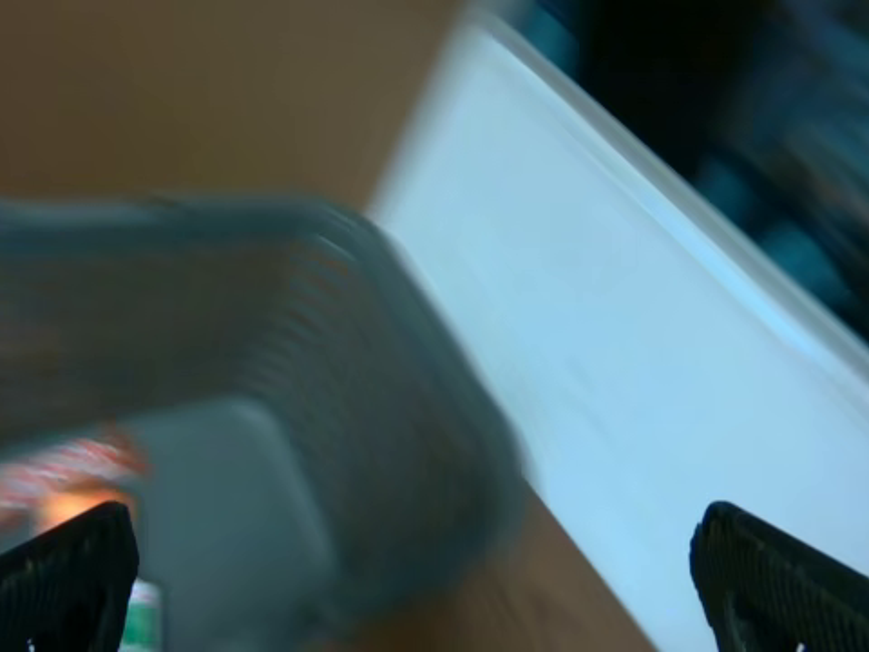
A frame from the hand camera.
<question>How far past the fingertips, in the pointing direction, is the basket seen at (214,323) (m)? Format: JSON</question>
<answer>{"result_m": 0.380}</answer>
<question>Is the basket seen at (214,323) sitting left or right of the fingertips? Format: JSON</question>
<answer>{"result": "left"}</answer>
